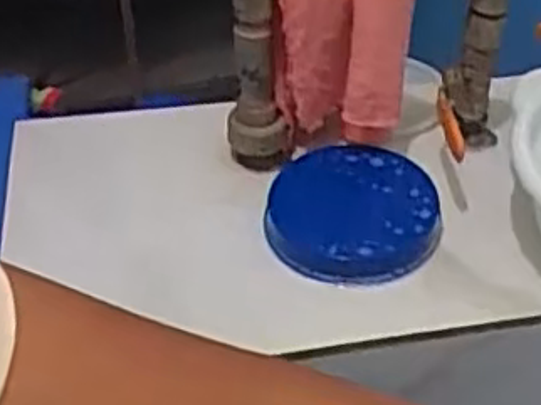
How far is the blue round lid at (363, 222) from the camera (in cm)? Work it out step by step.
Edge pixels: (263, 217), (442, 217)
Real size ≈ 12.7 cm
Apparent size = 442 - 263 = 179 px
Focal length ≈ 960 px
Depth = focal length × real size / apparent size = 960 × 12.7 / 179 = 68.1 cm
